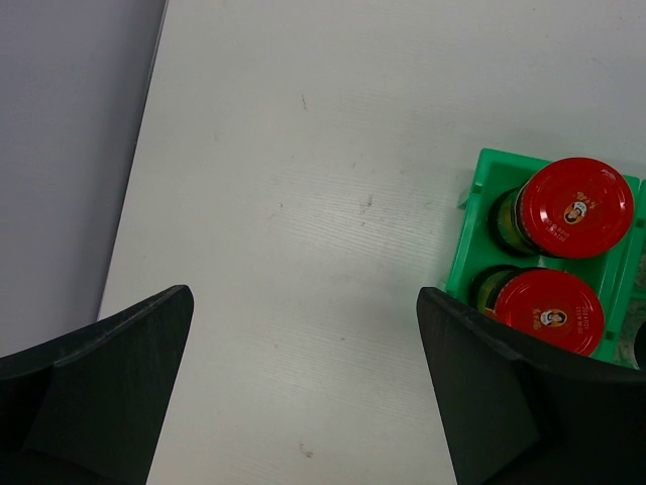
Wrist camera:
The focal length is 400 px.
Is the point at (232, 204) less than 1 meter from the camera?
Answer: Yes
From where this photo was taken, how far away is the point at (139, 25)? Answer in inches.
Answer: 18.6
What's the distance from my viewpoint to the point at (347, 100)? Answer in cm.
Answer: 42.3
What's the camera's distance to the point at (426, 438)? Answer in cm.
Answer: 39.8
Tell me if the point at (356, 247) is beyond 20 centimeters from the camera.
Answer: Yes
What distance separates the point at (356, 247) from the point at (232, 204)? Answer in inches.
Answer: 5.8
